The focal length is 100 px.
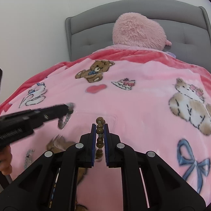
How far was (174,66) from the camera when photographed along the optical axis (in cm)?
40.9

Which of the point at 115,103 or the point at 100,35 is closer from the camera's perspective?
the point at 115,103

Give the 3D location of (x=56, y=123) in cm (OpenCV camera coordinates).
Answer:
(-14.9, 5.6, 28.1)

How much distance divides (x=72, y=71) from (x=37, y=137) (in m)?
0.466

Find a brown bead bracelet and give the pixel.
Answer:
(100, 134)

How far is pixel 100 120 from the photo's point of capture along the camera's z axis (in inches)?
5.09

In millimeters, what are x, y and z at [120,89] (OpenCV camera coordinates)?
(54, -59, 363)

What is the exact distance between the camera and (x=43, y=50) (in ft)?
2.547

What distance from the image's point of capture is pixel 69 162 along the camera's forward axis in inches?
2.27

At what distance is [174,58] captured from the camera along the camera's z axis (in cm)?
45.6

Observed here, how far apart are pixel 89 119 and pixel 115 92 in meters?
0.135

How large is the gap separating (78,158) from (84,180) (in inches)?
5.16

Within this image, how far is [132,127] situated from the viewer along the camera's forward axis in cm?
22.7

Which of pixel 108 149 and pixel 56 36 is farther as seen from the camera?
pixel 56 36

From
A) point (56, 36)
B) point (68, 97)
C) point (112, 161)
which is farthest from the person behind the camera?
point (56, 36)

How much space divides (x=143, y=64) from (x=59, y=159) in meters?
0.506

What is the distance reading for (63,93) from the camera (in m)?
0.404

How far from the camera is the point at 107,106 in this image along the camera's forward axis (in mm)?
301
